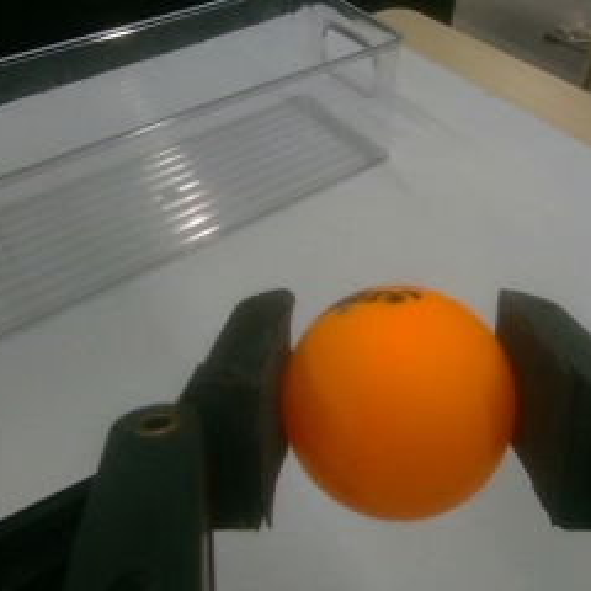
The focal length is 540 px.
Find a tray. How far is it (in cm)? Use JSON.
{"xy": [38, 171], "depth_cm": 20.0}
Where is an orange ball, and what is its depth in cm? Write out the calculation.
Pixel: (400, 382)
Opposite edges: (398, 286), (398, 518)
Span in pixels = 518 - 286 = 232 px
True span ≈ 3.4 cm
Depth = focal length * true span / span in pixels = 540 * 3.4 / 232 = 7.9 cm
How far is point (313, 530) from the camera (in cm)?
18.7
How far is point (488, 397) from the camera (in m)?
0.077
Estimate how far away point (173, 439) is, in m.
0.064
